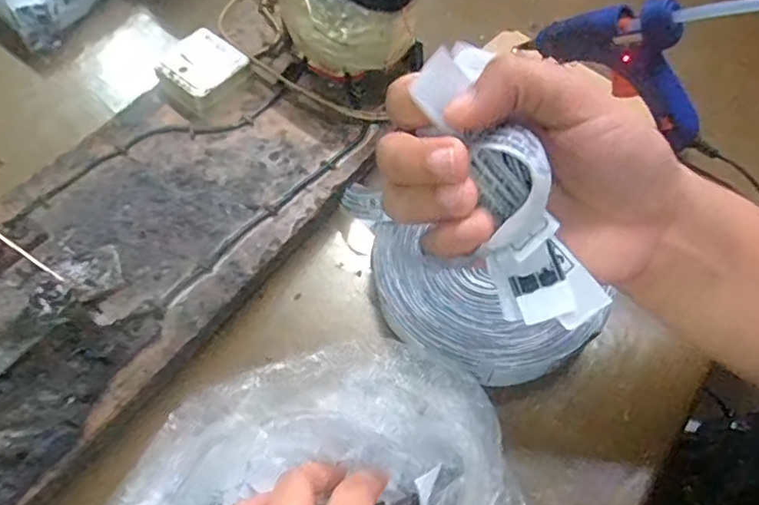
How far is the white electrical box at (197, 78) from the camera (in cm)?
37.8
